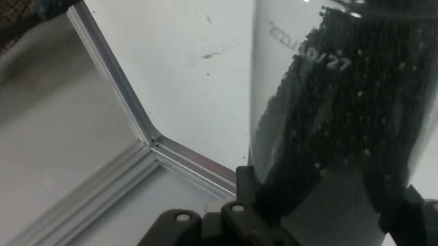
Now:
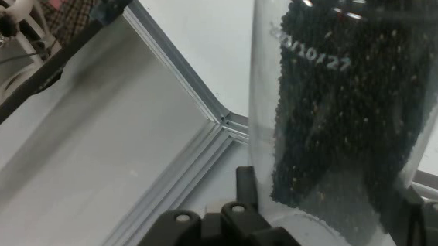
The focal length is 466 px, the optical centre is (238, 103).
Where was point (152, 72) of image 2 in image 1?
[91, 81]
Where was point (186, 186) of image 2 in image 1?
[100, 205]
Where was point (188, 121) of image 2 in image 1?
[117, 138]
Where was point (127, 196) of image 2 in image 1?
[34, 205]
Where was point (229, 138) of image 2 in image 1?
[156, 162]
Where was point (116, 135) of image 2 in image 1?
[37, 140]
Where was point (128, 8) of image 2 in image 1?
[73, 8]
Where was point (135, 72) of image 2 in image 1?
[72, 78]
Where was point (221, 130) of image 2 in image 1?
[149, 152]
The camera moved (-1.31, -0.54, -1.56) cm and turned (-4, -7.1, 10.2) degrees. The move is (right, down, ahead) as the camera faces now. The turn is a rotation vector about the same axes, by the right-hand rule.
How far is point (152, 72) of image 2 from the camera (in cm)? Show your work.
In image 1: (91, 81)
Lens distortion: small
With the camera's turn undone = (91, 81) rotated by (4, 7.1, -10.2) degrees = (147, 70)
Disparity in x = 147 − 152 = -5 px, too small to triangulate
Estimated depth ≈ 164.6 cm
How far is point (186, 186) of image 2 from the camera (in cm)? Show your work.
In image 1: (100, 205)
Lens distortion: small
With the camera's turn undone = (100, 205) rotated by (4, 7.1, -10.2) degrees = (178, 186)
Disparity in x = 178 − 186 = -8 px, too small to triangulate
Estimated depth ≈ 105.1 cm
